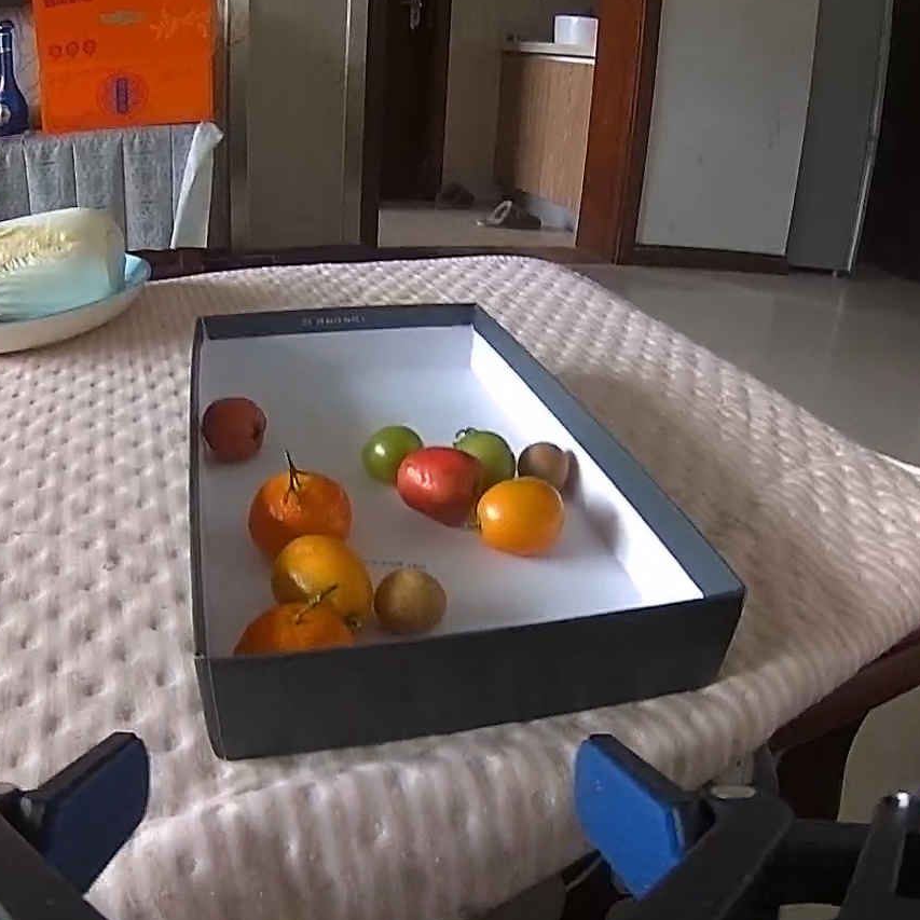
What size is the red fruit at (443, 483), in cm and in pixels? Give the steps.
True span ≈ 3.4 cm
Edges: (400, 465), (476, 497)
Span in the image = sqrt((476 - 400)^2 + (497 - 465)^2) = 82 px
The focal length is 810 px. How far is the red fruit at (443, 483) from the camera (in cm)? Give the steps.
Distance = focal length * true span / span in the image = 810 * 3.4 / 82 = 33.6 cm
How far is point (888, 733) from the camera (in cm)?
86.1
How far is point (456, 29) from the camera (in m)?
3.001
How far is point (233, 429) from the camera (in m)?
0.371
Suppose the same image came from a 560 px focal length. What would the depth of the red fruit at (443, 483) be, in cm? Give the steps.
Distance = focal length * true span / span in the image = 560 * 3.4 / 82 = 23.2 cm
